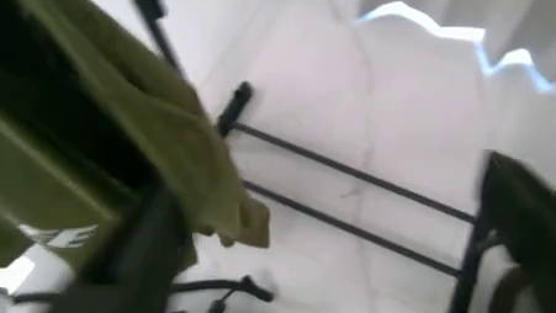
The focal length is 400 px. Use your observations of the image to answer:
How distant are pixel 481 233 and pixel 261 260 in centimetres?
52.6

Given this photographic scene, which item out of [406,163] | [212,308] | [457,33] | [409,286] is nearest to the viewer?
[212,308]

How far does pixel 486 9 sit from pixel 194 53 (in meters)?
0.861

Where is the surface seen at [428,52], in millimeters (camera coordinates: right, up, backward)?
(456, 317, -1188)

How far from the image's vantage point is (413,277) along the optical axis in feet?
2.965

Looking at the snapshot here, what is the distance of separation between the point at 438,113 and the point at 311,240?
19.95 inches

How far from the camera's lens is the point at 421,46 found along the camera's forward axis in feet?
3.935

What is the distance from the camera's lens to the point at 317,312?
0.890 meters

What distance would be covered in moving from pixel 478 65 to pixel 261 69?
0.644 meters

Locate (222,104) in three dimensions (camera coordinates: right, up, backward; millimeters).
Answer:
(-154, 149, -1159)

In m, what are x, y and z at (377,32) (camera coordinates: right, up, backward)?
(0.311, 0.385, -1.234)

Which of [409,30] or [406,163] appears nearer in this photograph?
[406,163]

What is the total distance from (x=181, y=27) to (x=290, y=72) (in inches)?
15.12

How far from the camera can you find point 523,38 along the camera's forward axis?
3.456 feet

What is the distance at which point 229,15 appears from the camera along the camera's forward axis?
130.4 cm

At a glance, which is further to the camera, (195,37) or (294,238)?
(195,37)

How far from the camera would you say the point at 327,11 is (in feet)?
4.219

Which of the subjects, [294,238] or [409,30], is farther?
[409,30]

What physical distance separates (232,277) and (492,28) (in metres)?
0.984

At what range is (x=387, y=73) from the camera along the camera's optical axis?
3.824 ft

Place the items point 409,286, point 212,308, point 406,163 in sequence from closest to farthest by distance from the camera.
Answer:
point 212,308 → point 409,286 → point 406,163

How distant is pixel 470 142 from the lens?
1.043 meters

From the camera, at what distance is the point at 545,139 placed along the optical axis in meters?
1.026
